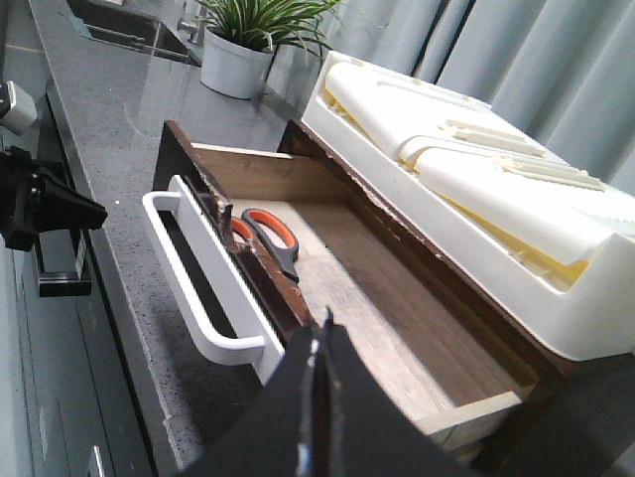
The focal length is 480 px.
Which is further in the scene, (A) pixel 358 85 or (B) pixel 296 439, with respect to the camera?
(A) pixel 358 85

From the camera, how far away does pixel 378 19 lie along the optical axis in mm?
1108

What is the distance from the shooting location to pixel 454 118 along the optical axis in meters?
0.476

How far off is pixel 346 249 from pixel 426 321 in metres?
0.105

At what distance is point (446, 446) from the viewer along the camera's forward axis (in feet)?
0.812

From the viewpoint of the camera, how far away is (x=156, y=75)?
1.131 m

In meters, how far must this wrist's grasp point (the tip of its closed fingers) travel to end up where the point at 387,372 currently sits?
0.235

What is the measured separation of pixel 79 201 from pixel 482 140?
0.380m

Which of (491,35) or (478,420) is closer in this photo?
(478,420)

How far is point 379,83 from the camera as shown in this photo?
478mm

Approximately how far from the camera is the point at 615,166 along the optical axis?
73.3 centimetres

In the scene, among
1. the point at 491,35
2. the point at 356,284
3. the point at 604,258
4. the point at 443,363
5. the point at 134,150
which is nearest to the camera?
the point at 604,258

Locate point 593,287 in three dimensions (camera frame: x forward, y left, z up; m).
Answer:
(0.249, -0.139, -0.030)

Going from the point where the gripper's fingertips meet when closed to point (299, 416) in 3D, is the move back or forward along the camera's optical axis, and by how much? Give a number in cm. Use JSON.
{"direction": "back", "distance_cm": 4.2}

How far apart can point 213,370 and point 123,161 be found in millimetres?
399

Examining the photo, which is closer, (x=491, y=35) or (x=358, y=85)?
(x=358, y=85)

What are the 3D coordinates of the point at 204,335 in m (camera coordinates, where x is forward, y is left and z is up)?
(0.253, 0.060, -0.056)

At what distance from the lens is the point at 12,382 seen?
1170mm

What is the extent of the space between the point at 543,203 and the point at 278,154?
27.8cm

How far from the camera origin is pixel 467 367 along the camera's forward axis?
37.5 centimetres

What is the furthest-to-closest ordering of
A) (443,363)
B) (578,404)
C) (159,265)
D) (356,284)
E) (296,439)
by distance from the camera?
1. (159,265)
2. (356,284)
3. (443,363)
4. (578,404)
5. (296,439)

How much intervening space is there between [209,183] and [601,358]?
0.271 metres

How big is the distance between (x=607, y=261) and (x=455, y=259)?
0.092 metres

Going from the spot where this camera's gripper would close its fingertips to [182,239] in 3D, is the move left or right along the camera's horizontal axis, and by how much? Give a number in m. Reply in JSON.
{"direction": "left", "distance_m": 0.103}

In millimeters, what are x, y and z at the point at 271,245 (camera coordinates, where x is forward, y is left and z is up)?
(411, 42, -15)

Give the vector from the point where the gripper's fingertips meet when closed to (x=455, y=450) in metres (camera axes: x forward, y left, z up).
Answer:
(0.142, -0.071, -0.086)

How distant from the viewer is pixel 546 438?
28.8 cm
